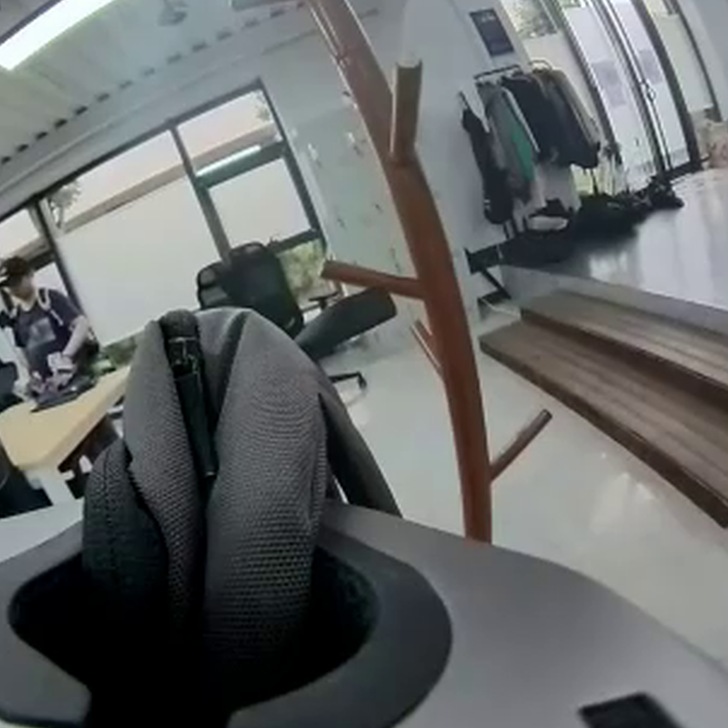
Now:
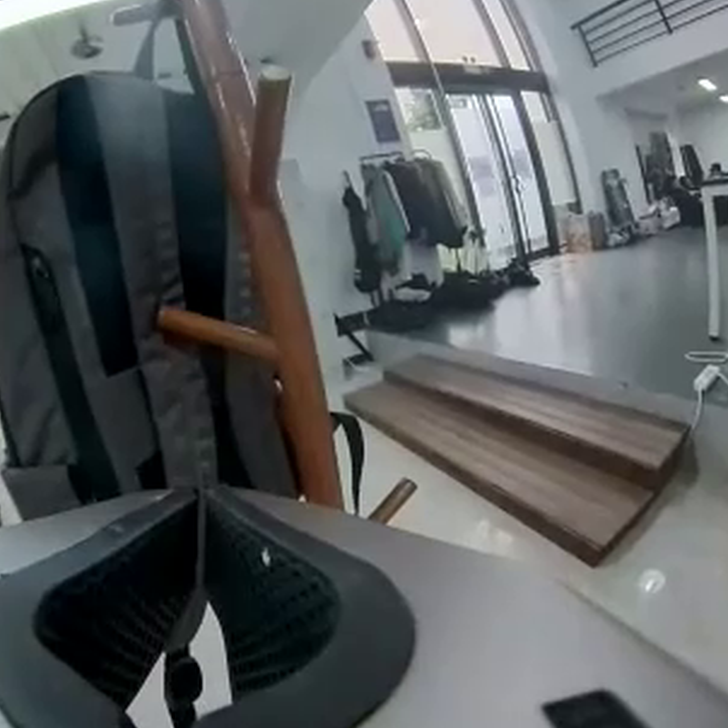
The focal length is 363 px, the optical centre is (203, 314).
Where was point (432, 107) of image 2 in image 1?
[542, 10]
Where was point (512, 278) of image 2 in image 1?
[653, 199]
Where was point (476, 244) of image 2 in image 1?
[612, 162]
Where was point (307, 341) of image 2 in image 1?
[451, 283]
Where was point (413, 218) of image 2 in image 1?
[541, 137]
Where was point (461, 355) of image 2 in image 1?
[603, 289]
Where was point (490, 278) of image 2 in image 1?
[630, 200]
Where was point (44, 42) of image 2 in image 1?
[130, 18]
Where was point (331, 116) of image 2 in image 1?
[435, 34]
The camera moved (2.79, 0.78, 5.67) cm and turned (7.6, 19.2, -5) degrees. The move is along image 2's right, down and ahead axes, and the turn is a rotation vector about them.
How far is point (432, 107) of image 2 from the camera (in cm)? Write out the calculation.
Same point in image 1: (542, 10)
Lens distortion: too large to triangulate
Depth by eye ~ 341.3 cm
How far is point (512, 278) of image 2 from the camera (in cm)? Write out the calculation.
Same point in image 1: (653, 199)
Lens distortion: too large to triangulate
Depth by eye ~ 297.2 cm
